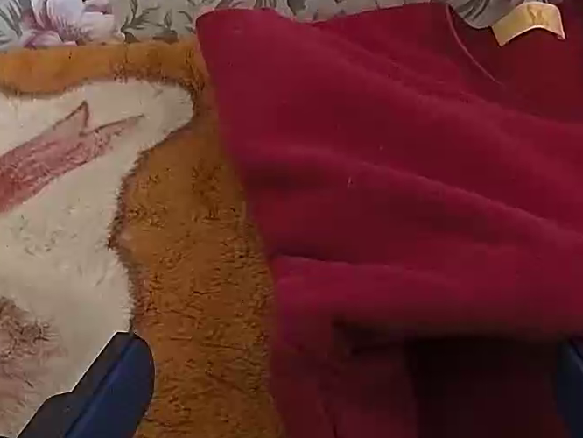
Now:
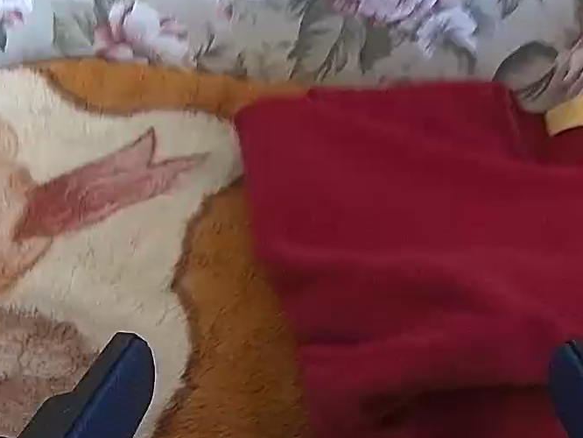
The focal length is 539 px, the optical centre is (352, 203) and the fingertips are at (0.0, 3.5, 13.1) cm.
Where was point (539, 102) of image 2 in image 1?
[484, 16]
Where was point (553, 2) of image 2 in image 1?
out of view
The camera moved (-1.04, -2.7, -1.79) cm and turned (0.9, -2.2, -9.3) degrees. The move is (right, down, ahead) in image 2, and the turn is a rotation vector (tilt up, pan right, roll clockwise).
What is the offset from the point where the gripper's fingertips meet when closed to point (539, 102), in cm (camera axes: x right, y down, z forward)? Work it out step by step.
In image 1: (484, 16)
Lens distortion: too large to triangulate
Depth by eye ≈ 30.3 cm
Right of the camera ≈ 11.1 cm
Down from the camera ≈ -6.0 cm
From the fingertips = (right, down, depth) − fingertips = (11.1, -6.0, 30.3) − (0.0, 3.5, 13.1) = (11.1, -9.5, 17.2) cm
Between the fingers? no
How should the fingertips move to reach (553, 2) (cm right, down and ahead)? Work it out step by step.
In image 1: out of view, so can't triangulate
Depth by eye ≈ 27.0 cm
Right of the camera ≈ 11.2 cm
Down from the camera ≈ -11.2 cm
From the fingertips = (right, down, depth) − fingertips = (11.2, -11.2, 27.0) − (0.0, 3.5, 13.1) = (11.2, -14.7, 13.9) cm
Between the fingers? no
